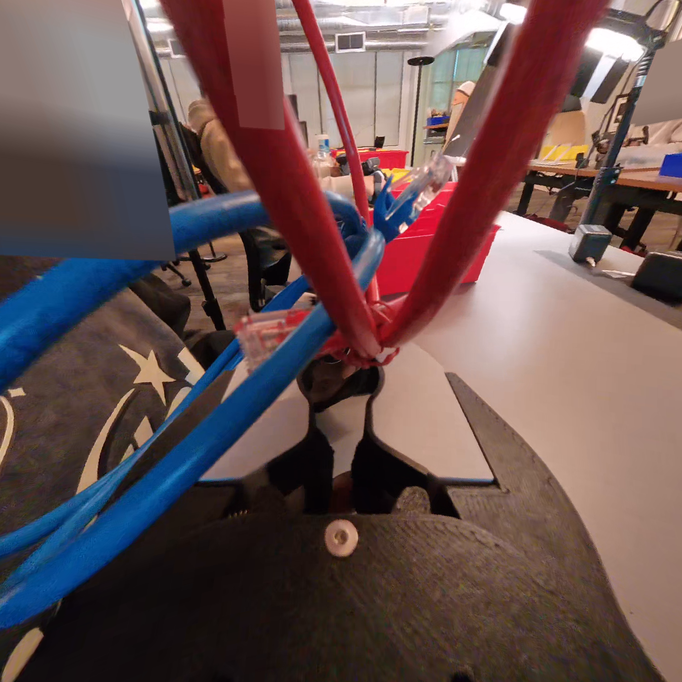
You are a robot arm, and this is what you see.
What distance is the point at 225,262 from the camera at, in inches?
The camera is 112.1 inches from the point at 225,262.

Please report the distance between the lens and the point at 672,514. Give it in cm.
Roughly 21.0 centimeters from the viewpoint.

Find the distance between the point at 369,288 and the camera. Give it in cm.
It's 11.9 centimeters away.

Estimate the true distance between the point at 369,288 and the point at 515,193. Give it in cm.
Just about 536.2 centimeters.

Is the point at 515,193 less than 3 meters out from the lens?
no

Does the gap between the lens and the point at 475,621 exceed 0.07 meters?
no

